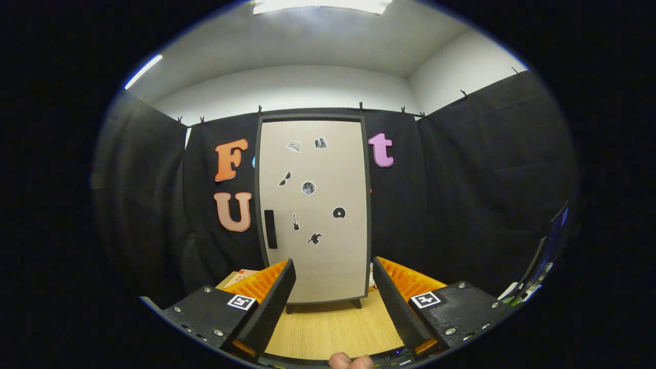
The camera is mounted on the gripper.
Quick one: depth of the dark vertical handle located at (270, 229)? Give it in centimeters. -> 41.7 cm.
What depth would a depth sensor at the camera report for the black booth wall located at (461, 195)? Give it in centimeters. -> 84.8 cm.
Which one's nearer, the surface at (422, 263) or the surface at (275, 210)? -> The surface at (275, 210).
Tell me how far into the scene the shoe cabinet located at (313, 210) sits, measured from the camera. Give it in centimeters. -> 43.4 cm.
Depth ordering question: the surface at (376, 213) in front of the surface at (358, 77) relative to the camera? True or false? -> True.
